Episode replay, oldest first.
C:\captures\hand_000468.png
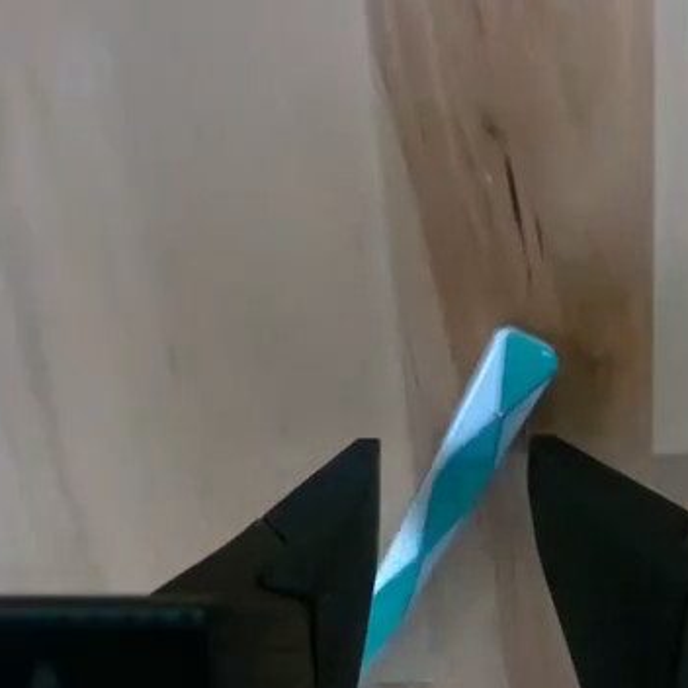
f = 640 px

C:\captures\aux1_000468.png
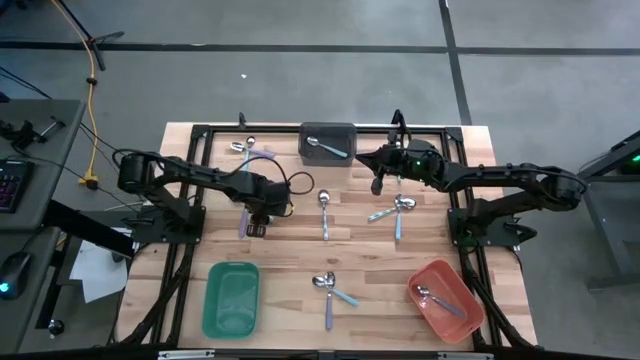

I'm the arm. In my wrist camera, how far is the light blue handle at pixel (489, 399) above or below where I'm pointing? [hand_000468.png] A correction of 16 mm up.
